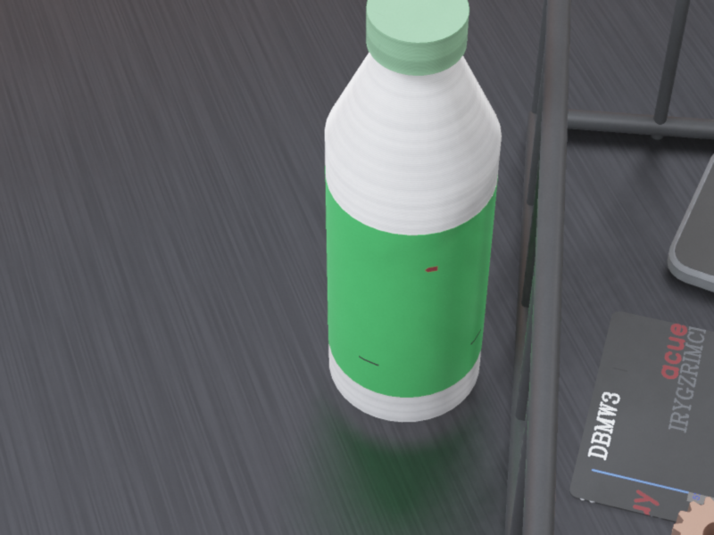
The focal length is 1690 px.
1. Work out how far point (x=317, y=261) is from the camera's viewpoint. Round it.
0.65 metres.
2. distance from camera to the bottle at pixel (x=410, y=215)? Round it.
0.52 metres.
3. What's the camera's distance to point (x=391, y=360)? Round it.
0.58 metres.
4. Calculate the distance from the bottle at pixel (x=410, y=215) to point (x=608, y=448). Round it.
0.13 metres.
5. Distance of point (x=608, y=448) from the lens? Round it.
0.60 metres.
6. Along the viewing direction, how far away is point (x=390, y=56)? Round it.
0.49 metres.
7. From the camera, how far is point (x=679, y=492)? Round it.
0.59 metres.
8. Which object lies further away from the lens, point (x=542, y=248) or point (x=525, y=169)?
Point (x=525, y=169).
